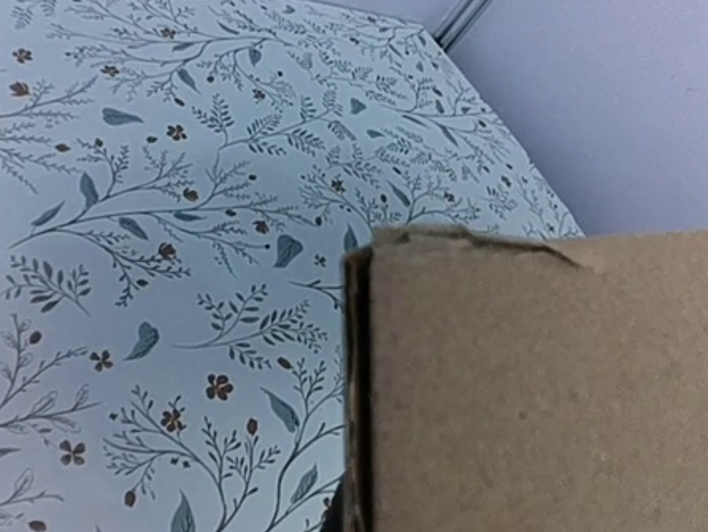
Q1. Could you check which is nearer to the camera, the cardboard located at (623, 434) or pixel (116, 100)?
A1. the cardboard located at (623, 434)

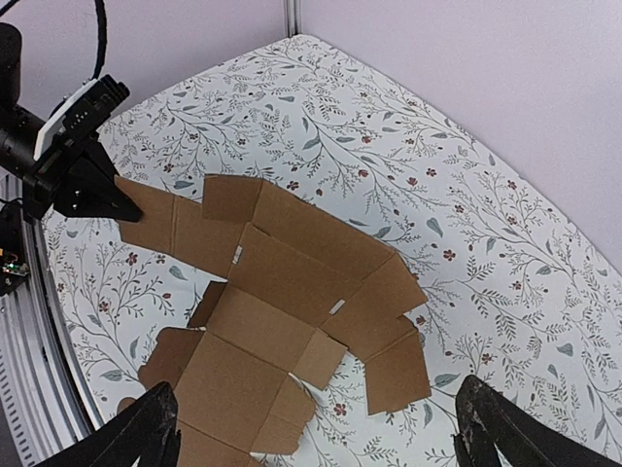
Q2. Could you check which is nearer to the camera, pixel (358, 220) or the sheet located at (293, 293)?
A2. the sheet located at (293, 293)

